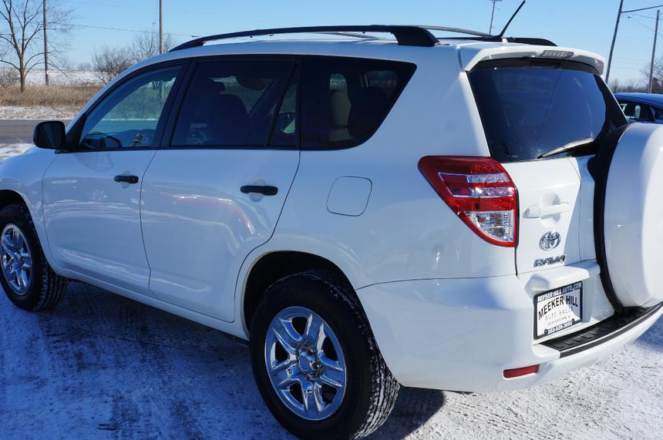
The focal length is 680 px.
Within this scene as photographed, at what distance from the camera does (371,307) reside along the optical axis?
2.86 meters

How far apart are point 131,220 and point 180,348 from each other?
3.03 ft

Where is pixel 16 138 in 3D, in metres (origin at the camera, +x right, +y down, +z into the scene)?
(-8.88, -2.30, 19.27)

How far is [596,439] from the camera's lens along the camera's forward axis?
330 cm

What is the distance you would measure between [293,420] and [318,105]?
4.96 ft

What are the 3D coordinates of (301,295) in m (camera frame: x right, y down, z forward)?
(-0.13, 0.34, 3.09)

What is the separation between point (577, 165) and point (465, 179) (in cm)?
66

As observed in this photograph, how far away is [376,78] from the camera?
3.07 metres

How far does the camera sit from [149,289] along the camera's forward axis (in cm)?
399

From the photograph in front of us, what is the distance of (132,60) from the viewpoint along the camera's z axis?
5237 cm

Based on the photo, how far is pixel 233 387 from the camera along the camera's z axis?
3.81 metres

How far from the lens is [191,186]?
11.8 feet

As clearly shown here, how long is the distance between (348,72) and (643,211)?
4.74 ft

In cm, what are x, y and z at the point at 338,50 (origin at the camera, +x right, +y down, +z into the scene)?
(4, -81, 326)

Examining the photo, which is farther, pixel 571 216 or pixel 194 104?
pixel 194 104

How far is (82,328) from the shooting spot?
4721 millimetres

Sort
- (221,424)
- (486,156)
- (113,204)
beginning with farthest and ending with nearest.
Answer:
(113,204) > (221,424) > (486,156)

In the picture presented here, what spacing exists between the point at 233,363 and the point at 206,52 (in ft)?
6.06

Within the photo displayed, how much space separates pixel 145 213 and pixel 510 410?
89.7 inches

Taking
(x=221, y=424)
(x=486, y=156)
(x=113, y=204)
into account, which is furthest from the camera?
(x=113, y=204)

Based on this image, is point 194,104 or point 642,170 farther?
point 194,104

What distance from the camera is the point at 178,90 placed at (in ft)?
13.0

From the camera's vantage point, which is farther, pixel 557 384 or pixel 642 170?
pixel 557 384
